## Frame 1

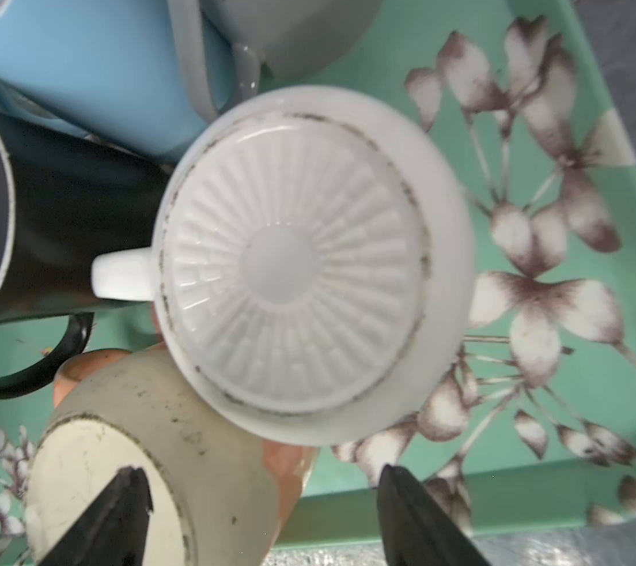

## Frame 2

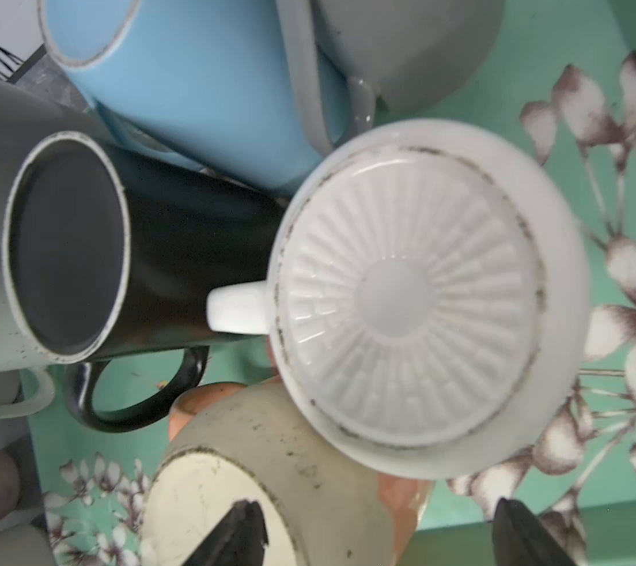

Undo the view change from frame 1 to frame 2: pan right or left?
Right.
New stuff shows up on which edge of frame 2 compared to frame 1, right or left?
Left.
